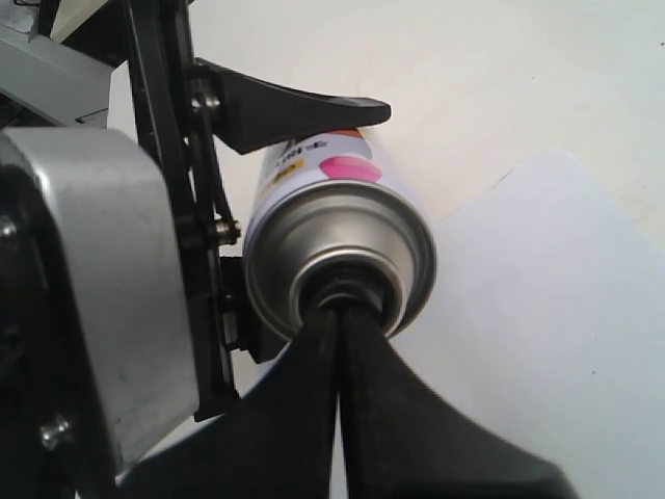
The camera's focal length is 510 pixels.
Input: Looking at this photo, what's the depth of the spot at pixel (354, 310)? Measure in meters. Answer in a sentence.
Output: I'd estimate 0.11 m.
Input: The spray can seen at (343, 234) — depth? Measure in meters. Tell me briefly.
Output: About 0.13 m.
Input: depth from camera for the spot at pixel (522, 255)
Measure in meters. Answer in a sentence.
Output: It's roughly 0.27 m from the lens.
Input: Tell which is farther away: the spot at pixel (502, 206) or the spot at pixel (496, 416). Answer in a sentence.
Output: The spot at pixel (502, 206) sits farther back.
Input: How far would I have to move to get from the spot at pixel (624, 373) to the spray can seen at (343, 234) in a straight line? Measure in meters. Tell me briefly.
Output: About 0.16 m, straight-line.
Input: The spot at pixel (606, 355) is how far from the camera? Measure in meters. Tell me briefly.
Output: Looks like 0.22 m.
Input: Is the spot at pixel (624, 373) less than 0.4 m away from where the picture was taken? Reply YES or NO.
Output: YES
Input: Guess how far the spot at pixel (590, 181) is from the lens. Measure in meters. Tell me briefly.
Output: Close to 0.27 m.
